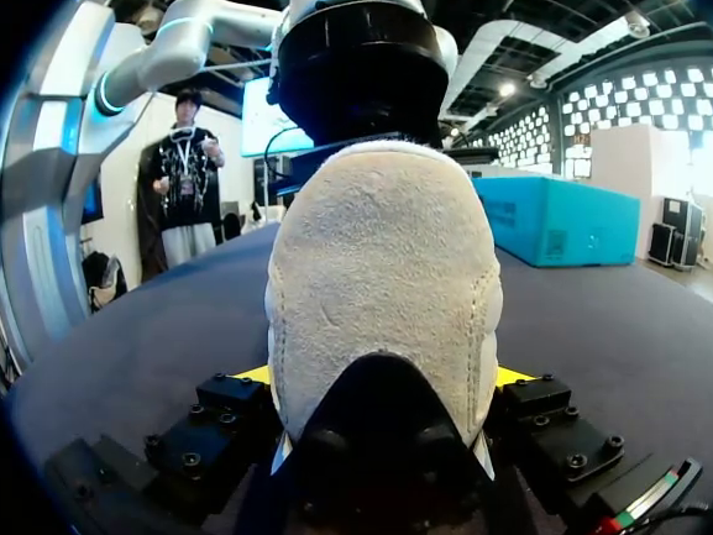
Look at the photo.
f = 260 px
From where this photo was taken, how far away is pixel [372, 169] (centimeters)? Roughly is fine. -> 6
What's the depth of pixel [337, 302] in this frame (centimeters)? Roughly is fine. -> 7
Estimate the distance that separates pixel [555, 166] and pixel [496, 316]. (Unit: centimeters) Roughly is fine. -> 643
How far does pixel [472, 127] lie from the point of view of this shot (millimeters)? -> 5525
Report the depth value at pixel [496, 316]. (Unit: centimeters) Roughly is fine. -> 7
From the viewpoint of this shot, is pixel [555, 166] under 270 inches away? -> Yes
